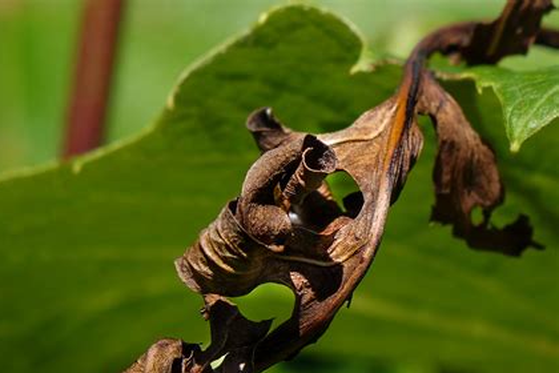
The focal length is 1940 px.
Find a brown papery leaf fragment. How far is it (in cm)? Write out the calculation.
Pixel: (469, 179)
Endpoints: (425, 76), (505, 253)
Apparent span = √((505 − 425)² + (253 − 76)²) = 194 px
Physical span ≈ 3.5 cm
Depth = focal length × physical span / apparent span = 1940 × 3.5 / 194 = 35.0 cm
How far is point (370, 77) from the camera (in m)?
0.368
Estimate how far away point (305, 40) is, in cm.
37.2
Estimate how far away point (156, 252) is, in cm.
42.7
